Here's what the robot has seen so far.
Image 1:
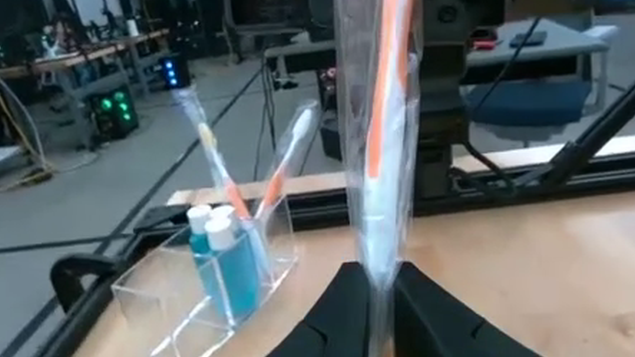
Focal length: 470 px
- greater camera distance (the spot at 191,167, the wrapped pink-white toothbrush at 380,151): The spot at 191,167
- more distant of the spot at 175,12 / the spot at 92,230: The spot at 175,12
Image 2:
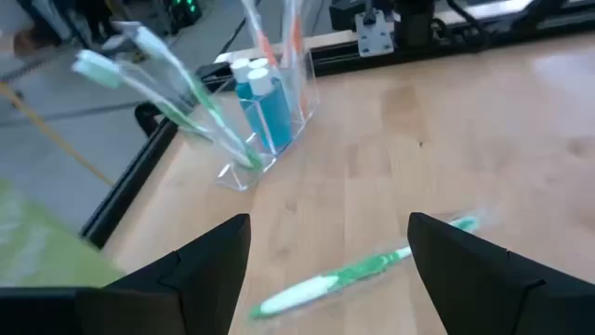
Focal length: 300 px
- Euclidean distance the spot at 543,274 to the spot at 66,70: 5.28 m
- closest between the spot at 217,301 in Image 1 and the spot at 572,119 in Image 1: The spot at 217,301 in Image 1
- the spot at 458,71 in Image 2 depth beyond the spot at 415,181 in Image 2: 0.12 m
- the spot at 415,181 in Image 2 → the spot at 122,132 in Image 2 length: 2.57 m
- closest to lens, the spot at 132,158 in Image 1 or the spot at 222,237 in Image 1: The spot at 222,237 in Image 1
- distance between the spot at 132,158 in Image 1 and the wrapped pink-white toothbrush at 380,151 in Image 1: 4.05 m
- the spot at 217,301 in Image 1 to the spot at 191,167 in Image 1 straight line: 3.11 m
